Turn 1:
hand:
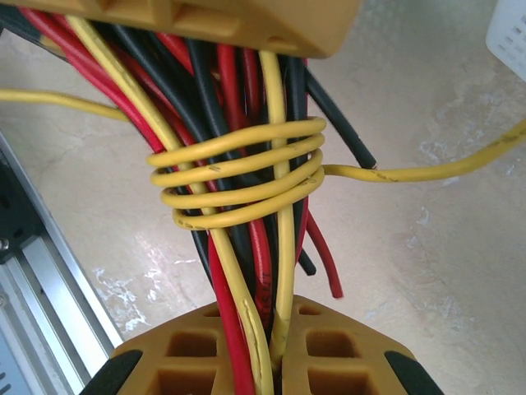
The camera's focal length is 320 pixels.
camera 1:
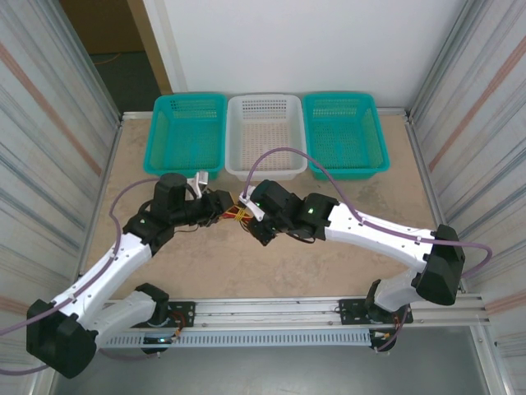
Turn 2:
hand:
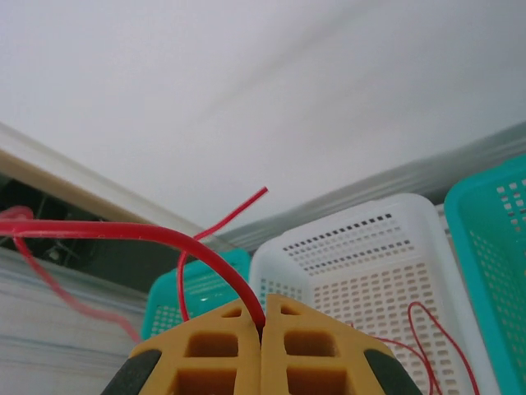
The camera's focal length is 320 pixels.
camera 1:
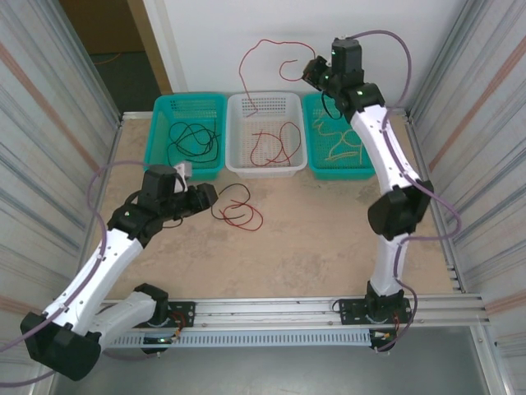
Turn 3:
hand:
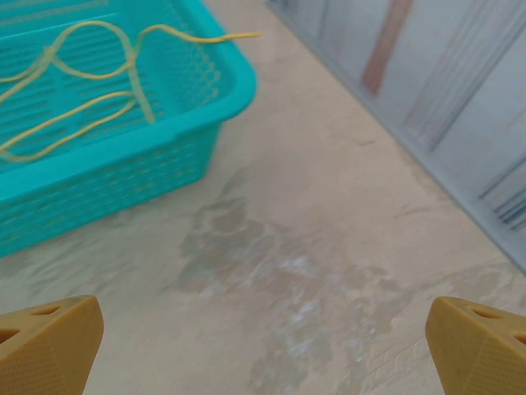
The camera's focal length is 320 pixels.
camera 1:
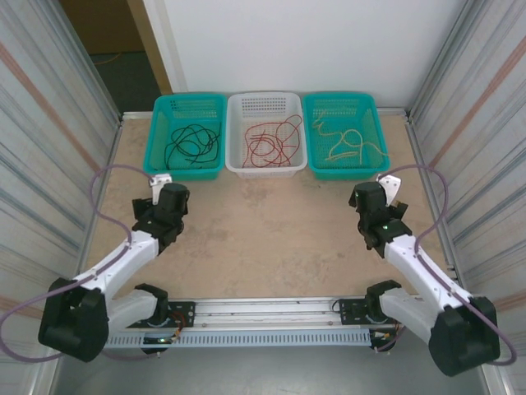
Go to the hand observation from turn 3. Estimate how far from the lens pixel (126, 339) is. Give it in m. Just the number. 0.213
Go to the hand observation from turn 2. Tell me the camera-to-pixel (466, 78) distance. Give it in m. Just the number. 0.343
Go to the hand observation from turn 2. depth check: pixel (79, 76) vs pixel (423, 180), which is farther pixel (423, 180)
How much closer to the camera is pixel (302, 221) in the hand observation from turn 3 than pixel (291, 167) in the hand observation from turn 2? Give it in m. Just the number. 0.216
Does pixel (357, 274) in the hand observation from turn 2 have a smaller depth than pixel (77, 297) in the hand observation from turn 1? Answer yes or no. no
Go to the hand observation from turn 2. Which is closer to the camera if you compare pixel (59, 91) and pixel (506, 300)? pixel (506, 300)
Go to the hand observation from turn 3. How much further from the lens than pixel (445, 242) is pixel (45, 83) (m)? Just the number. 0.071
